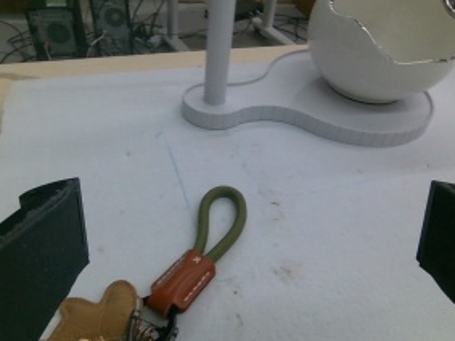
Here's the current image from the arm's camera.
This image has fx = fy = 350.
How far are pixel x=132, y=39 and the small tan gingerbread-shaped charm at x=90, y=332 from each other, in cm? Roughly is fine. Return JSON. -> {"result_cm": 163}
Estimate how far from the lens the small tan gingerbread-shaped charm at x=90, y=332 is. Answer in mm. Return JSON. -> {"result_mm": 169}
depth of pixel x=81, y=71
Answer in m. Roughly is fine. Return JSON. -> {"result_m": 0.40}
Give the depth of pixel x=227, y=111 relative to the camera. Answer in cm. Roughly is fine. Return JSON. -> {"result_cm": 31}
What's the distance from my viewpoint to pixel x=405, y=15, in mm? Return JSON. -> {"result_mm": 352}
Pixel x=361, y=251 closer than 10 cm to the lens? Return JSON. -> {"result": false}
